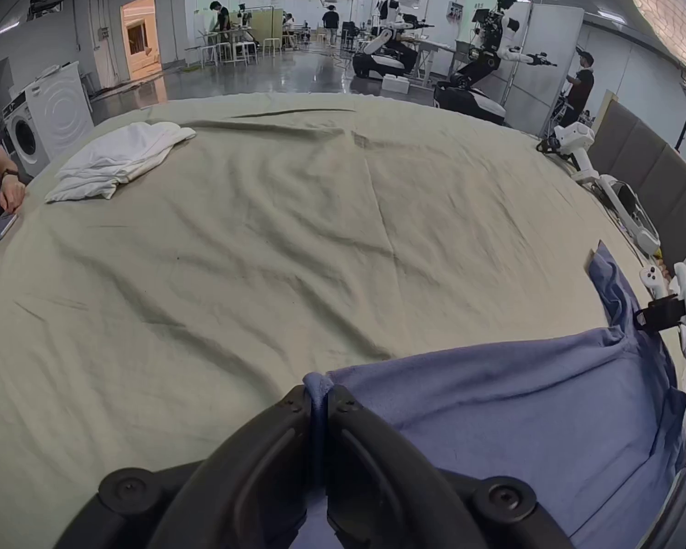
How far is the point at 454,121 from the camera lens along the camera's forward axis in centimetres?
60.4

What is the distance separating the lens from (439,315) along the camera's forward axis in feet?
0.70

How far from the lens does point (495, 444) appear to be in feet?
0.49

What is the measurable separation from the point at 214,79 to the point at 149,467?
14.039 feet

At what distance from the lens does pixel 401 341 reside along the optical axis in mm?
194

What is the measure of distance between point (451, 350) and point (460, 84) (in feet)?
8.96

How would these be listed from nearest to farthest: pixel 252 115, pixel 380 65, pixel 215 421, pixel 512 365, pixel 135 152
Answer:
pixel 215 421 < pixel 512 365 < pixel 135 152 < pixel 252 115 < pixel 380 65

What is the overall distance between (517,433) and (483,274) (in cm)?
15.9

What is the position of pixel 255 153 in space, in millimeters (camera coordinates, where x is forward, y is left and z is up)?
(348, 128, 182)

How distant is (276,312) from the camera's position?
0.644ft

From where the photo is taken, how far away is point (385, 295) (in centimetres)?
21.9

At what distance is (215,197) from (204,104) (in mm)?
500

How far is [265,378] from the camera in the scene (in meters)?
0.16

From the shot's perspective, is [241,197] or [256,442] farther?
[241,197]

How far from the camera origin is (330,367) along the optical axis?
175 millimetres

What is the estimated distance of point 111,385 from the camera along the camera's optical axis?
0.444 feet

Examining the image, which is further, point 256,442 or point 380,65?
point 380,65

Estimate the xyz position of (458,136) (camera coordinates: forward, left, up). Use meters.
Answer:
(0.516, -0.272, 0.319)

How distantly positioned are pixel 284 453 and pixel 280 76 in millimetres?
3939

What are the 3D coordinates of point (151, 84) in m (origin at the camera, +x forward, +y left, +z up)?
(2.956, 3.326, 3.459)

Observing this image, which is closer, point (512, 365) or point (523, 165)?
point (512, 365)

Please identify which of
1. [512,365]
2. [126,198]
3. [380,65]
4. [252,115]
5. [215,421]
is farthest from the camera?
[380,65]

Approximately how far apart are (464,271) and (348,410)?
0.21m
